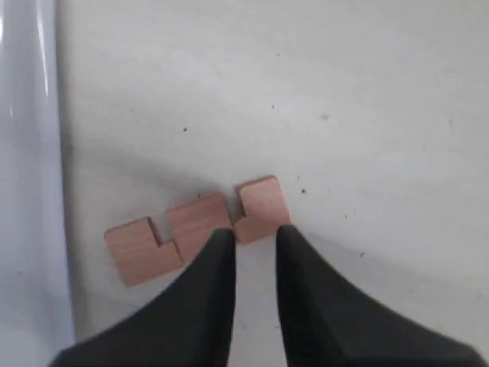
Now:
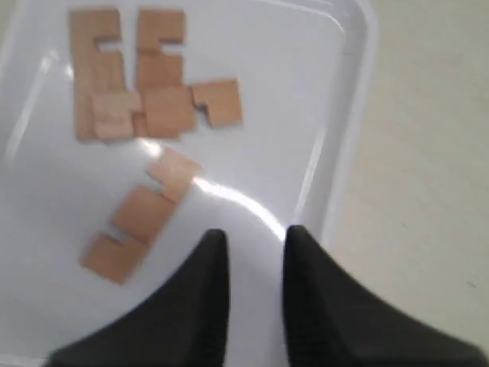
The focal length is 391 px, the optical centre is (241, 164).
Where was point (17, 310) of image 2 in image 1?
out of view
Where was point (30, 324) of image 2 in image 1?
out of view
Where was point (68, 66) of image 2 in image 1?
out of view
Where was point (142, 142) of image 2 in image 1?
out of view
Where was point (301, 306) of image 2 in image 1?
on the gripper
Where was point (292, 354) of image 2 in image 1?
on the gripper
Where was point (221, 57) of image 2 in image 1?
out of view
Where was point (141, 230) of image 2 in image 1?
out of view
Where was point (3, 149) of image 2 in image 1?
out of view
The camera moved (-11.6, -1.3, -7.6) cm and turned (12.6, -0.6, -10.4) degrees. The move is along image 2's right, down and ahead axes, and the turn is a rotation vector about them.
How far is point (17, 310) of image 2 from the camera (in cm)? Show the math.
In image 1: out of view, so can't triangulate
Depth ≈ 20.0 cm
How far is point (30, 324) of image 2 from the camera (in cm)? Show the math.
In image 1: out of view, so can't triangulate
Depth ≈ 20.0 cm
